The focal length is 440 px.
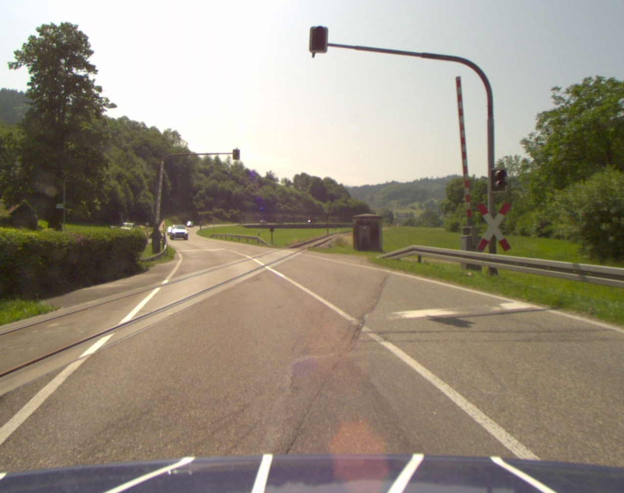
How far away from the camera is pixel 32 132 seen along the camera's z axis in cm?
5370

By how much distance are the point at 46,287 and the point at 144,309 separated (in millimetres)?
3430

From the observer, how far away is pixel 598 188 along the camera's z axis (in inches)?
925

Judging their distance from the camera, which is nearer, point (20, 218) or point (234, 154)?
point (234, 154)

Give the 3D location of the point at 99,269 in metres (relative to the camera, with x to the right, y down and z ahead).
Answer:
(-6.60, 0.71, 13.00)

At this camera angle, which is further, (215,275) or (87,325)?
(215,275)

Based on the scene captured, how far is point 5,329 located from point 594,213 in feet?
83.3

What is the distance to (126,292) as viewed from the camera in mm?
10757

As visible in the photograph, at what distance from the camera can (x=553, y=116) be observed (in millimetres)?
32199

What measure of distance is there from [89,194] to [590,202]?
5197 centimetres

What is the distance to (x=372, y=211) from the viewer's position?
1189 inches

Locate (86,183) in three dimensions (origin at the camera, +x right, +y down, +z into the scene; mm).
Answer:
(-29252, -8068, 53797)

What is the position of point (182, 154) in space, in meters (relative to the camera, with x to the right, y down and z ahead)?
(-7.88, -5.42, 25.40)

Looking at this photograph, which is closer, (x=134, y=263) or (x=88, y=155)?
(x=134, y=263)

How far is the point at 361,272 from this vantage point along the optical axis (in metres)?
14.1

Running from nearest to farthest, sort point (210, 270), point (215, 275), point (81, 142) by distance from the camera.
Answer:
point (215, 275) → point (210, 270) → point (81, 142)

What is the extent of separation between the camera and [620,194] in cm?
2365

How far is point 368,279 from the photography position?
496 inches

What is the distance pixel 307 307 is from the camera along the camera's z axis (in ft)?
28.3

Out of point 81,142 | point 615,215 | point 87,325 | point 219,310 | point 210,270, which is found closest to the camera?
point 87,325

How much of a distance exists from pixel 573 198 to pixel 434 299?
19.5 m

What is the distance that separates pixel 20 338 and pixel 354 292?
261 inches

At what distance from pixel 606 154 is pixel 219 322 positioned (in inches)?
1325
